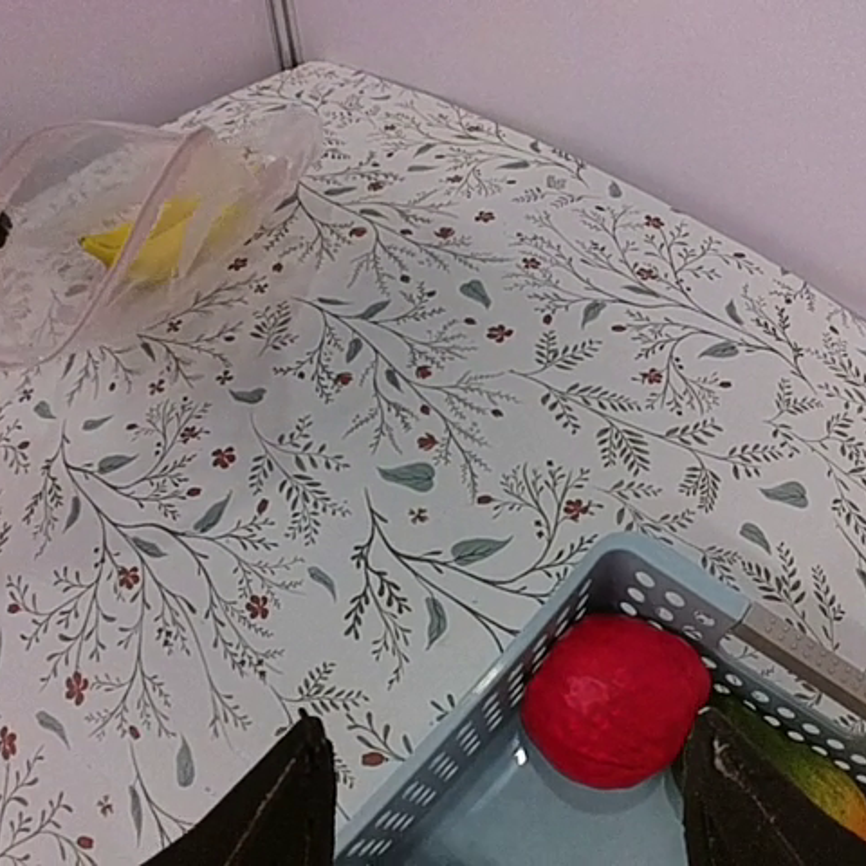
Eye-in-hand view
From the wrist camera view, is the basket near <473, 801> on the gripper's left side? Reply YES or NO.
YES
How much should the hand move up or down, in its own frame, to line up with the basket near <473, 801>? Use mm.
down 171 millimeters
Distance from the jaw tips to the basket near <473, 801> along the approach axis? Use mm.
about 87 millimeters
